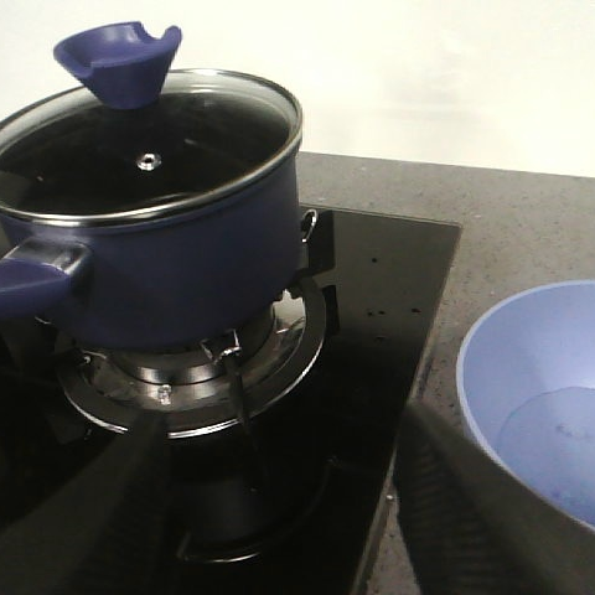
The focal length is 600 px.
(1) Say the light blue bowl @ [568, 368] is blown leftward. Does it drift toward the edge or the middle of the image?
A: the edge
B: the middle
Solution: B
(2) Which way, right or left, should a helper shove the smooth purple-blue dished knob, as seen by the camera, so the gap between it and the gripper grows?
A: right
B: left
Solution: B
